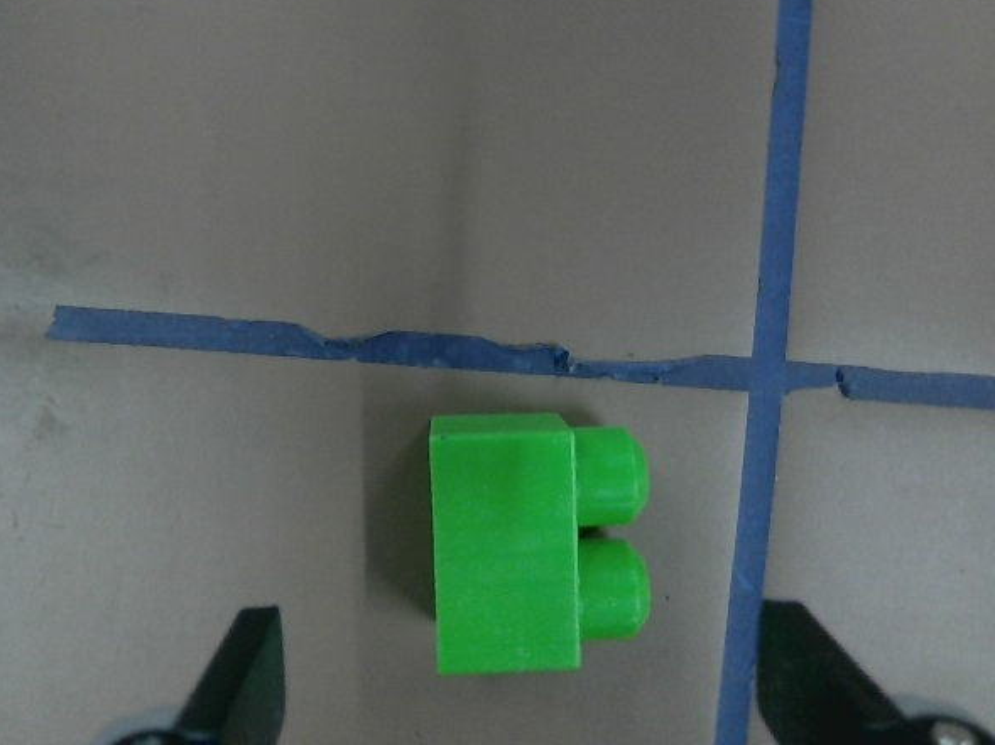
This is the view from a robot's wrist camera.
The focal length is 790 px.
How much space is there between your fingertips and the green block at pixel (522,563)? A rough figure will do.

Something like 4 cm.

